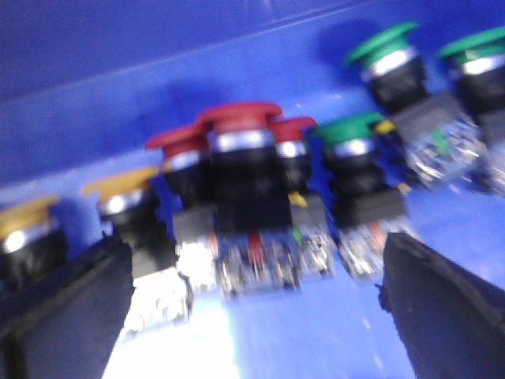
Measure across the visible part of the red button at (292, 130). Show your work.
Real size ≈ 1.0 cm
Opposite edges: (291, 118), (294, 139)
Size in the image = √((294 − 291)² + (139 − 118)²) = 21 px
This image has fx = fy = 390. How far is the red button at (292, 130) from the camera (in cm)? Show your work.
Depth = focal length × real size ÷ size in the image = 390 × 1.0 ÷ 21 = 18.6 cm
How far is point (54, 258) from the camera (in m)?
0.181
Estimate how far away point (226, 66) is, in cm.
21.4
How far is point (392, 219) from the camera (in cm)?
18.4
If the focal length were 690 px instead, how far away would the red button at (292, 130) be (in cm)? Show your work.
Depth = focal length × real size ÷ size in the image = 690 × 1.0 ÷ 21 = 32.9 cm
